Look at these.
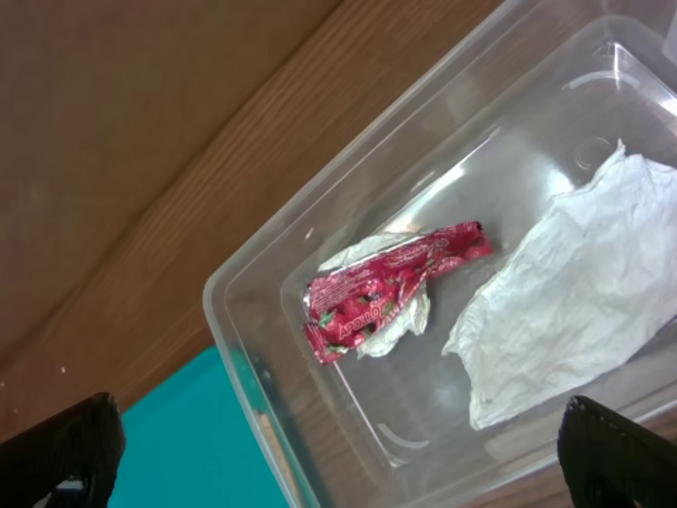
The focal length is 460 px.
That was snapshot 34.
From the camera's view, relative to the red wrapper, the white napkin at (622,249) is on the right.
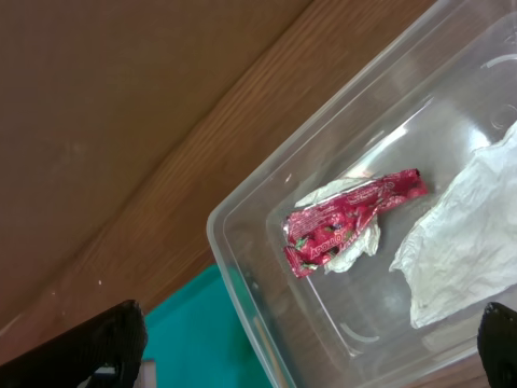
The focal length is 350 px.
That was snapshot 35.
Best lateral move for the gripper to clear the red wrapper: left.
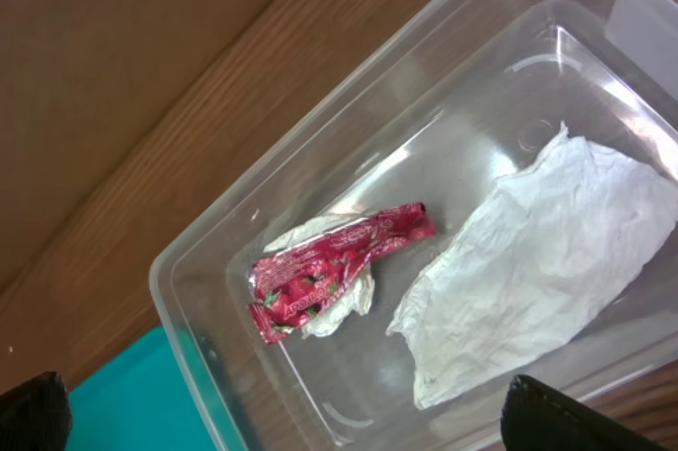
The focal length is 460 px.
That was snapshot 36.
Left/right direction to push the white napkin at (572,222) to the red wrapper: left.
